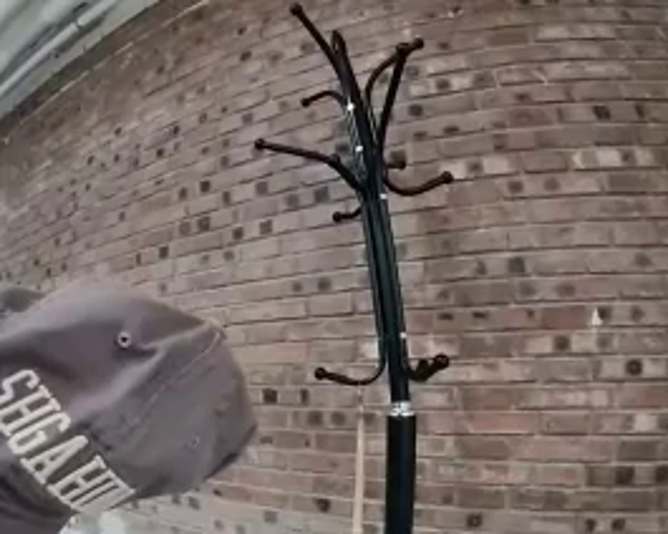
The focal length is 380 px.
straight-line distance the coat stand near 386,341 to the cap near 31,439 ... 59 centimetres
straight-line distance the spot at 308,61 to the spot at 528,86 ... 60 centimetres
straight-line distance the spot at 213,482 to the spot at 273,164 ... 97 centimetres
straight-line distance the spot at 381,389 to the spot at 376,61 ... 88 centimetres
